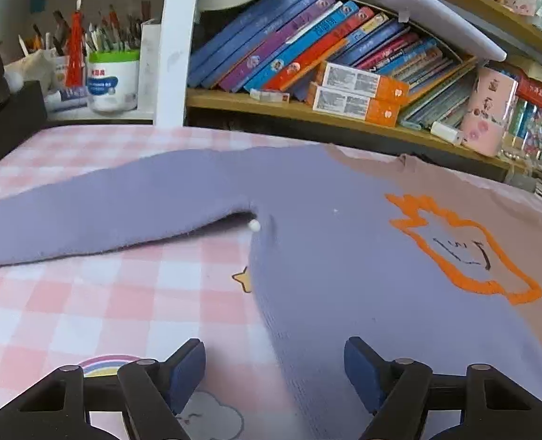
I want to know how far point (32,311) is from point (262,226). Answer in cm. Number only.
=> 16.5
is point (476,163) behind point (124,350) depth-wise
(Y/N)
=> Y
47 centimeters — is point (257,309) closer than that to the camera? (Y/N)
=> Y
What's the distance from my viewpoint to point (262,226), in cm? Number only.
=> 25.4
